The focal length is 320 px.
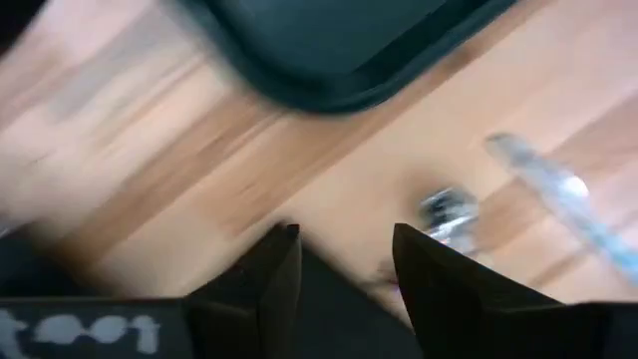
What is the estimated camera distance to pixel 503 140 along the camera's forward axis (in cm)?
21.8

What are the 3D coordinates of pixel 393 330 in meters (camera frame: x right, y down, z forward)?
(0.057, 0.118, 0.256)

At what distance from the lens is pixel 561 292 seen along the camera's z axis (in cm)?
26.8

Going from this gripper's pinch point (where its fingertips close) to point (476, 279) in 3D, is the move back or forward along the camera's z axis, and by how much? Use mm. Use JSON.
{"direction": "back", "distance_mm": 42}

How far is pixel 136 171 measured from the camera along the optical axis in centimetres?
19.6

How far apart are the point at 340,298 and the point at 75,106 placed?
21.0cm

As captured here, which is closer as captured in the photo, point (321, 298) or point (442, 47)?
point (442, 47)

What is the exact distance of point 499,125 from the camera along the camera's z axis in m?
0.214

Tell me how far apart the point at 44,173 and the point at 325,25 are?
0.614 feet

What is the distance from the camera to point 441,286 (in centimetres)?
7.3

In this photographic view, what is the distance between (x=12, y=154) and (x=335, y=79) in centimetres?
19.3

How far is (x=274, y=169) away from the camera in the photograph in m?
0.205

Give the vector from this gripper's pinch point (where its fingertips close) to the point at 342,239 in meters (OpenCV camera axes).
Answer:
(0.005, 0.021, 0.118)

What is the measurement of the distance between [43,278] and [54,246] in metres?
0.021

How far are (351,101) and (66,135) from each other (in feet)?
0.547

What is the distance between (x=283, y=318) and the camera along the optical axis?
75 mm

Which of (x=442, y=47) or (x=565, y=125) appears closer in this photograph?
(x=442, y=47)

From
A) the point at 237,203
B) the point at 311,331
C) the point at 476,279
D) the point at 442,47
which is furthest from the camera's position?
the point at 311,331

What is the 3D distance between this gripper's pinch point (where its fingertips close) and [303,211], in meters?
0.110

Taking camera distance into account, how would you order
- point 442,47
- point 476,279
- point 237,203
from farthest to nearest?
point 237,203 → point 442,47 → point 476,279

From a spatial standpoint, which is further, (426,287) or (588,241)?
(588,241)

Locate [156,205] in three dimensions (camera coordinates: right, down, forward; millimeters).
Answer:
(-105, 15, 204)

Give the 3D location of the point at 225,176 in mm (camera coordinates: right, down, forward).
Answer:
(-60, -4, 203)

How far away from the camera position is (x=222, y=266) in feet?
0.730

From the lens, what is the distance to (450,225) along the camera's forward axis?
23.4cm

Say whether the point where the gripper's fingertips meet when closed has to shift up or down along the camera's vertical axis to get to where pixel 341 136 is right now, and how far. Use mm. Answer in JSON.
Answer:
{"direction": "up", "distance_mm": 48}

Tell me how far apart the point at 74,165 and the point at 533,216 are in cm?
31.4
